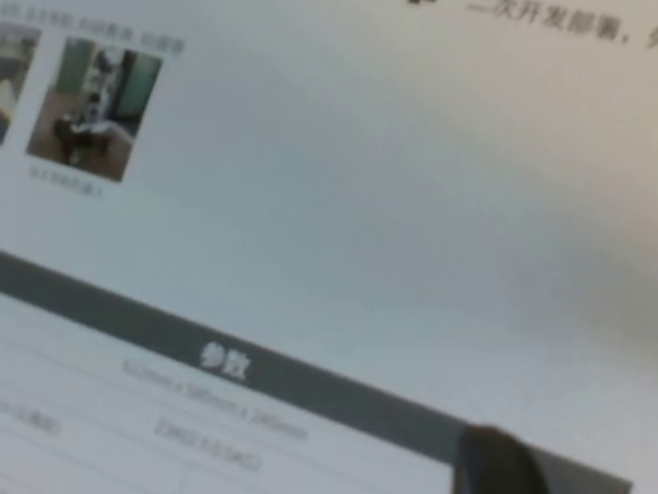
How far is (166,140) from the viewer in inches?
7.61

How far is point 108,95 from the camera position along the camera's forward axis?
0.199 metres

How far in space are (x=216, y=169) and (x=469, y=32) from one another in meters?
0.052

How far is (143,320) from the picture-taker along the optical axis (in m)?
0.188

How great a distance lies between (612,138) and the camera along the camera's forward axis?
17.0cm

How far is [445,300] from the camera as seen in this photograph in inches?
6.83

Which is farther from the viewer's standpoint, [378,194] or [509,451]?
[378,194]

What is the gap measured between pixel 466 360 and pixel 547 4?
0.063m

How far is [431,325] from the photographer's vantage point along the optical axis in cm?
17.3

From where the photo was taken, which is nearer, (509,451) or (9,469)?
(509,451)

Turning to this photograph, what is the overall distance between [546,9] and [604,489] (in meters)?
0.080

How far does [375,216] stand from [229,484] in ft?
0.177

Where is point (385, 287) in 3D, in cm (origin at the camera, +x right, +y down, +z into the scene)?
(1.0, 0.7, 17.6)

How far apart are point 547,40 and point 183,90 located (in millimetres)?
68

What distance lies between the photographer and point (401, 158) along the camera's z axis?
0.589 feet

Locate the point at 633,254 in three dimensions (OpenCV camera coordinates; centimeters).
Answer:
(4.9, 0.1, 16.7)

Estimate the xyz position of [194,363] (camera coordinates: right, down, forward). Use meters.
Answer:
(-0.025, 0.021, 0.183)

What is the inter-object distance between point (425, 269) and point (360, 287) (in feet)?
0.038

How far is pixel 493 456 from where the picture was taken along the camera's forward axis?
10.7 centimetres

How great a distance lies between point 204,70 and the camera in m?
0.193
